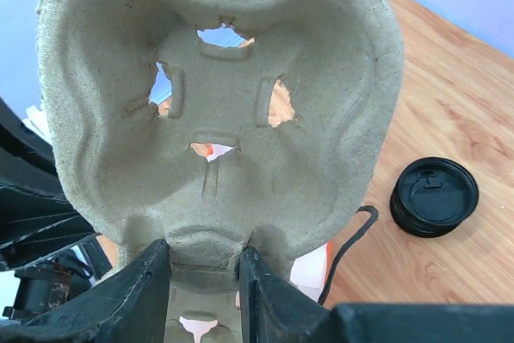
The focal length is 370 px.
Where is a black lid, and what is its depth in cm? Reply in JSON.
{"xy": [433, 196], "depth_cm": 46.6}
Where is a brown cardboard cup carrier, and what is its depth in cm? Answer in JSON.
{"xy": [219, 112], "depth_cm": 15.1}
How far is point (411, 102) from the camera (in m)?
0.59
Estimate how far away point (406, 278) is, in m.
0.49
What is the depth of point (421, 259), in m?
0.50
